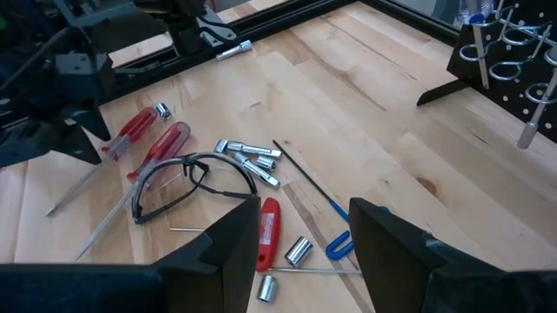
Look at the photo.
the blue-ended hex key seen at (337, 253) side relative to gripper (left/right)	right
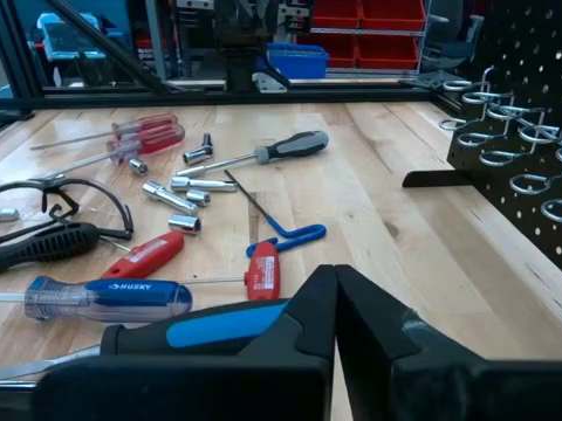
the black handle seen at (64, 241) side relative to gripper (left/right)	left
